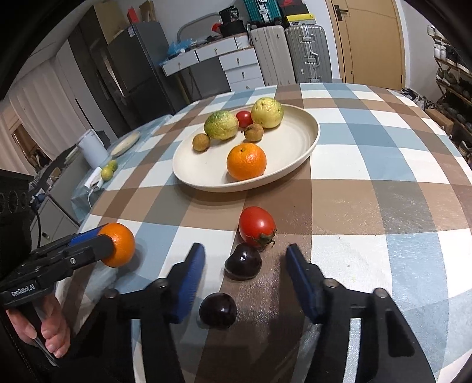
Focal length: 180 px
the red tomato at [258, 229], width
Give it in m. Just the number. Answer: 0.028
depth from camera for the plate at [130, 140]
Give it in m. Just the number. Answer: 0.760
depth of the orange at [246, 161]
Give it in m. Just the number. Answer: 0.170
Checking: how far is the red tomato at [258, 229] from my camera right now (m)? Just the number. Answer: 0.127
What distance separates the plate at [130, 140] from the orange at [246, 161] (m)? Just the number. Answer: 0.885
